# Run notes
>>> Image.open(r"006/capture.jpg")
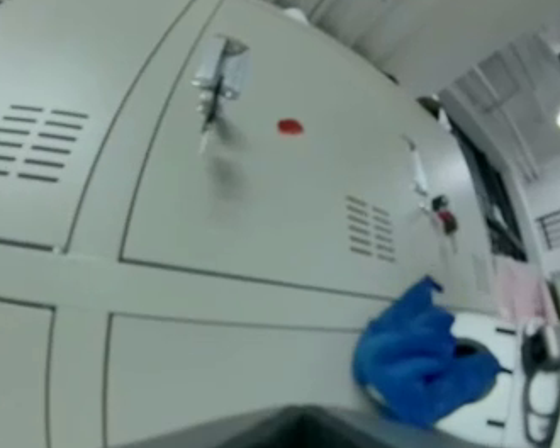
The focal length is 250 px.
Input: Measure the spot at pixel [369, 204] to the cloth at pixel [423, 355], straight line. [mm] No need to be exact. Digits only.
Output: 171
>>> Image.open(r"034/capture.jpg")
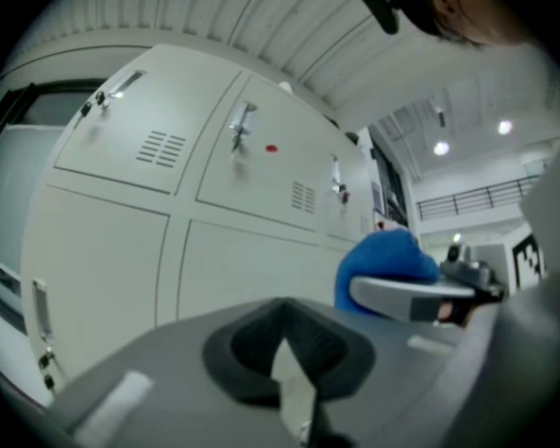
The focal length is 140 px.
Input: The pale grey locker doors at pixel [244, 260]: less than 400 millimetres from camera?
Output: yes
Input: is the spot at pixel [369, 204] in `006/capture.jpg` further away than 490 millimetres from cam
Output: no
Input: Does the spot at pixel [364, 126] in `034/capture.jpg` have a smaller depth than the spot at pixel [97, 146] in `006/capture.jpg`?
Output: no
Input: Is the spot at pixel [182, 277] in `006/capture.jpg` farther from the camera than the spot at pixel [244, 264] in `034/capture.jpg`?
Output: no
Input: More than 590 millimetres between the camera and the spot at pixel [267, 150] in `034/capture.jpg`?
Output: no
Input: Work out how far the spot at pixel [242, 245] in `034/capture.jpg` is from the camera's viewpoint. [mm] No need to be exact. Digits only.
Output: 224
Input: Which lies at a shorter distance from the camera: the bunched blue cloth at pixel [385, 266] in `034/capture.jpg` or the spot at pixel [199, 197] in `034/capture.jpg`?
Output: bunched blue cloth at pixel [385, 266] in `034/capture.jpg`
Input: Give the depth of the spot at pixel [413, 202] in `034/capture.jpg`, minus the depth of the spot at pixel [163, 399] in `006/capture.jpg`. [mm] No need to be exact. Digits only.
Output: 3193
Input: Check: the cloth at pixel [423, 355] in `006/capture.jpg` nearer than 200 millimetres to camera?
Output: yes
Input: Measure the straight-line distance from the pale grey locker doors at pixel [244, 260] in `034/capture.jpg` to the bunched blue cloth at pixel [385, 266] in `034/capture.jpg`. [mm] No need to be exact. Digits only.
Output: 191
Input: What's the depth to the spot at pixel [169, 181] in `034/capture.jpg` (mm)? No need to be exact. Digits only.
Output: 180
